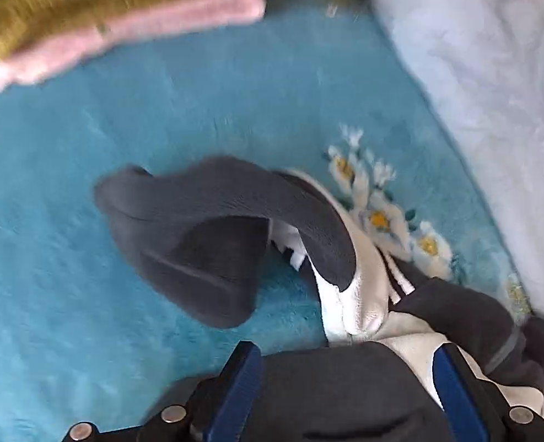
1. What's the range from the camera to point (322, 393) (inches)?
9 in.
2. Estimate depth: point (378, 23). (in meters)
0.48 m.
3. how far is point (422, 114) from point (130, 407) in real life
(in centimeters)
51 cm.
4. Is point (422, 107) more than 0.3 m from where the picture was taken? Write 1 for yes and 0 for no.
1
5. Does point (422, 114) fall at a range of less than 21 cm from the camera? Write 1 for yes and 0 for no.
0
